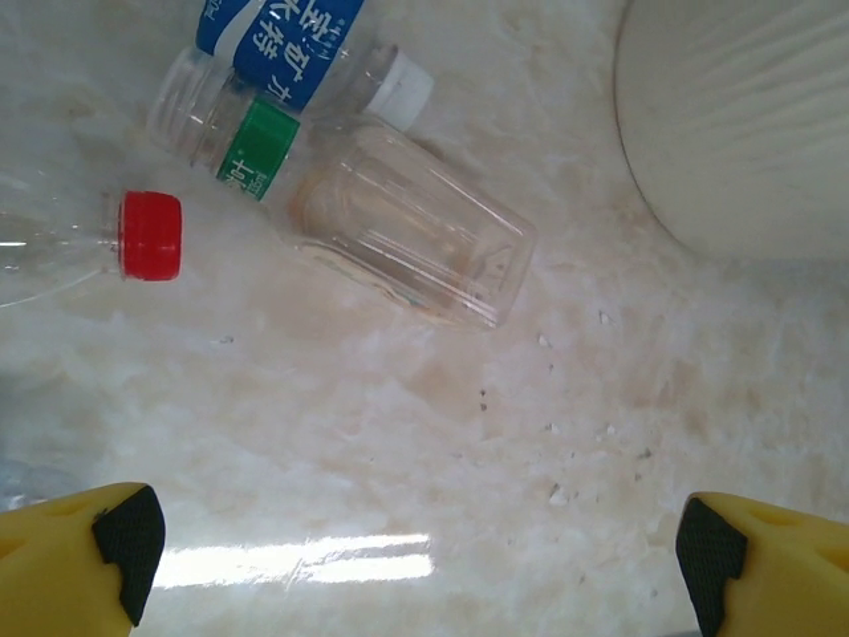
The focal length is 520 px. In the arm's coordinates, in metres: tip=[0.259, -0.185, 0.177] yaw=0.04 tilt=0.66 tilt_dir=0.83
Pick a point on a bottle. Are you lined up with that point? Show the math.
Bottle: at (364, 199)
Spot straight below the gripper: (247, 397)
Error right in the picture ≈ 0.056 m
Error up in the picture ≈ 0.095 m
Picture right, in the arm's axes = (cos(yaw), sin(yaw)) = (cos(0.04), sin(0.04)) = (0.999, 0.040)
Picture up, in the arm's axes = (-sin(yaw), cos(yaw)) = (-0.040, 0.999)
Move = error right × picture right + error up × picture up = 0.056 × (0.999, 0.040) + 0.095 × (-0.040, 0.999) = (0.052, 0.097) m
New position = tip + move = (0.259, -0.185) + (0.052, 0.097) = (0.311, -0.088) m
Distance to move = √(0.052² + 0.097²) = 0.110 m
Lined up (within 0.02 m)? 0.110 ≥ 0.02, so no
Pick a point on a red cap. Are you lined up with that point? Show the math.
Red cap: at (151, 215)
Spot straight below the gripper: (247, 397)
Error right in the picture ≈ -0.040 m
Error up in the picture ≈ 0.071 m
Picture right, in the arm's axes = (cos(yaw), sin(yaw)) = (cos(0.04), sin(0.04)) = (0.999, 0.040)
Picture up, in the arm's axes = (-sin(yaw), cos(yaw)) = (-0.040, 0.999)
Move = error right × picture right + error up × picture up = -0.040 × (0.999, 0.040) + 0.071 × (-0.040, 0.999) = (-0.043, 0.069) m
New position = tip + move = (0.259, -0.185) + (-0.043, 0.069) = (0.216, -0.116) m
Distance to move = √((-0.043)² + 0.069²) = 0.081 m
Lined up (within 0.02 m)? 0.081 ≥ 0.02, so no
